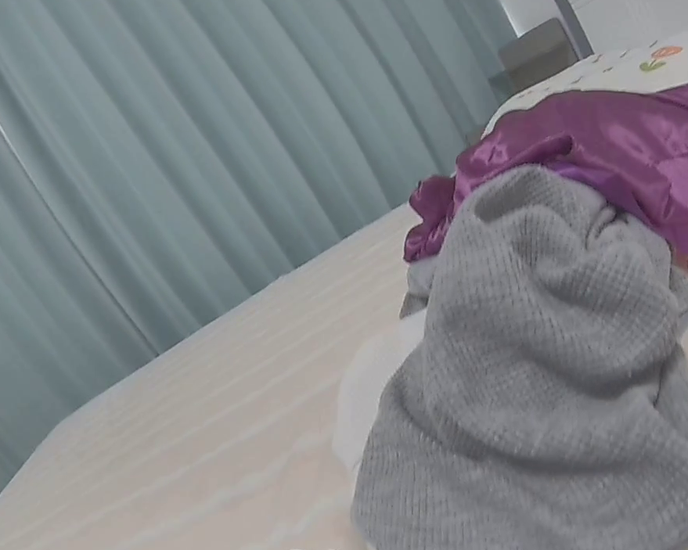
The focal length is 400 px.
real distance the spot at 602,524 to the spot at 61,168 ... 1.60 m
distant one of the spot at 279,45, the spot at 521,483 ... The spot at 279,45
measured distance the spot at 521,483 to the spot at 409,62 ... 1.45 m
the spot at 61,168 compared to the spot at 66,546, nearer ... The spot at 66,546
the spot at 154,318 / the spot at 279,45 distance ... 1.01 m
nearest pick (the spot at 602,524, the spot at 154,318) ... The spot at 602,524
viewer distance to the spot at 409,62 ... 1.33 m
